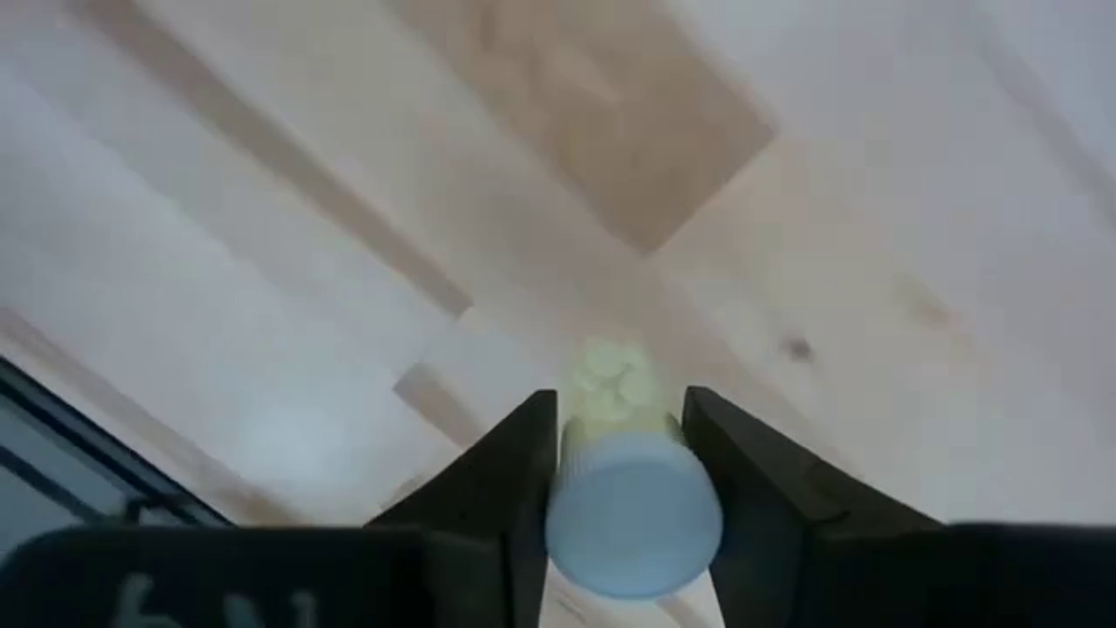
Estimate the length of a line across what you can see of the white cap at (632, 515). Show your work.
Actual span ~ 2.4 cm
Edge pixels: (547, 510), (723, 522)
Span in pixels = sqrt((723 - 547)**2 + (522 - 510)**2) = 176 px
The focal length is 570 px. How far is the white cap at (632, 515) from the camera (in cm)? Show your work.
Depth = focal length * actual span / span in pixels = 570 * 2.4 / 176 = 7.8 cm
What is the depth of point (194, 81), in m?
0.152
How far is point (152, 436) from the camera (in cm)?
20.8
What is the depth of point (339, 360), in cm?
18.1
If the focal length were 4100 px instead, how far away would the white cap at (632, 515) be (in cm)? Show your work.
Depth = focal length * actual span / span in pixels = 4100 * 2.4 / 176 = 55.9 cm
